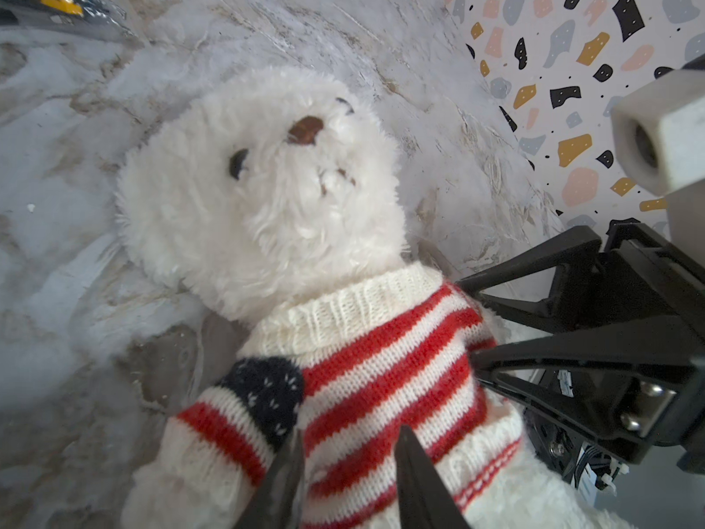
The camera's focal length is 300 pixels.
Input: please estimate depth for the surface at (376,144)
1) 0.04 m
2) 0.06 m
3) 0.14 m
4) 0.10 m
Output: 3
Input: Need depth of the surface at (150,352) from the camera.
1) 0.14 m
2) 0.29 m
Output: 1
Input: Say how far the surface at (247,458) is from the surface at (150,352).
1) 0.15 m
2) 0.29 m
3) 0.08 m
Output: 3
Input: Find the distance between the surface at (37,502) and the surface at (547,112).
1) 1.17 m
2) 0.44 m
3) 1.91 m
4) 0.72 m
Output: 4
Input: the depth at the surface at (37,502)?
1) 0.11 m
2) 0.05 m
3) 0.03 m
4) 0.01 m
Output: 1
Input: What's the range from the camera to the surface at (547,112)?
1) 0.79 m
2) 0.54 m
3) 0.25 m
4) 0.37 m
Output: 2
